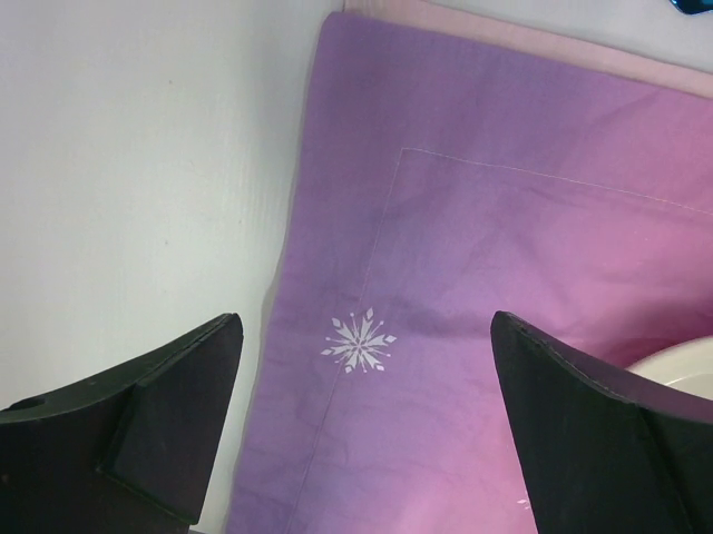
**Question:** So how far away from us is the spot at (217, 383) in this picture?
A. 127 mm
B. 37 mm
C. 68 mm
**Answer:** A

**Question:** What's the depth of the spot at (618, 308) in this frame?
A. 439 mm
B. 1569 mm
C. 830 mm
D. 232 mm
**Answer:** D

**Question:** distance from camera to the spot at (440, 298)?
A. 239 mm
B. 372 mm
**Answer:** A

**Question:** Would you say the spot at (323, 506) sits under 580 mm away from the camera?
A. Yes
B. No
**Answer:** A

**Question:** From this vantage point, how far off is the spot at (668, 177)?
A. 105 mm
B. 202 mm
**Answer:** B

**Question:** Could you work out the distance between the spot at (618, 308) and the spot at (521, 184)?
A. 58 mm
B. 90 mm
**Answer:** B

